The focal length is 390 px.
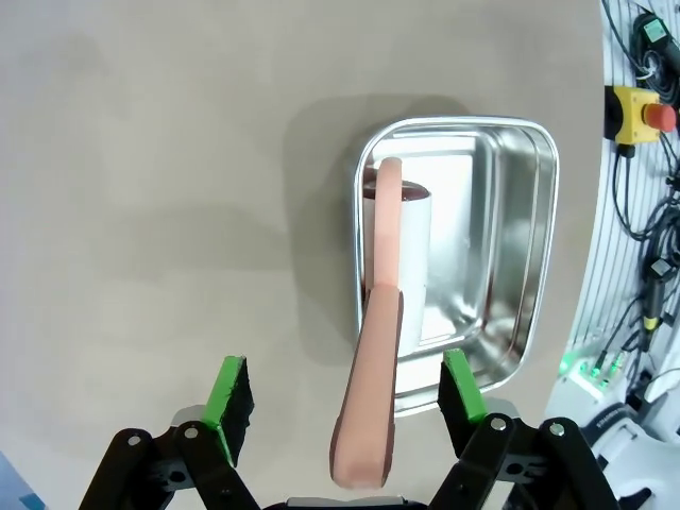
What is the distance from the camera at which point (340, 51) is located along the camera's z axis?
199 millimetres

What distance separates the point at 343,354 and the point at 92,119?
228 mm

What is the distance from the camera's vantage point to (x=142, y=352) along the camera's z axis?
237mm

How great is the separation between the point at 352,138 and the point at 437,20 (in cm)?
9.5

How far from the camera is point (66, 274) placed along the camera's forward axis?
20.4 cm

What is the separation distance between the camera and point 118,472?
7.6 cm

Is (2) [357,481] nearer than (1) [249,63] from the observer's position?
Yes

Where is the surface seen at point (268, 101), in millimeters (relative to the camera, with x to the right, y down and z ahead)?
(-39, -89, 201)

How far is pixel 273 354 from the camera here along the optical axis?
263 mm

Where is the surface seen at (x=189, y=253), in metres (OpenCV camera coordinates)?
(-0.090, -0.004, 0.222)

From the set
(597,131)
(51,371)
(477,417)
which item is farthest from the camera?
(597,131)

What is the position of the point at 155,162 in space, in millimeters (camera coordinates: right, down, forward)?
(-104, -56, 197)

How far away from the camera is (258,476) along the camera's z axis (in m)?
0.31

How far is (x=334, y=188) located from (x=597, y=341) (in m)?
0.63

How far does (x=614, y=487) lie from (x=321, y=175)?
635 millimetres

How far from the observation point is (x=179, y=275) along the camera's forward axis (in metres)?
0.23

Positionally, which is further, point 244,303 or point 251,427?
point 251,427

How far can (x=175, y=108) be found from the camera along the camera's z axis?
0.19 m

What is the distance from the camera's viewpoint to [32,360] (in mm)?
216

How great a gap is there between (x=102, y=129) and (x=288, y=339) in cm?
18.1

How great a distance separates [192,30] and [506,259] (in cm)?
25.0

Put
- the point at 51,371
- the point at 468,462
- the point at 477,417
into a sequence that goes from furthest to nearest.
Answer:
the point at 51,371
the point at 477,417
the point at 468,462

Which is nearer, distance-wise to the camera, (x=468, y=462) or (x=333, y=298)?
(x=468, y=462)
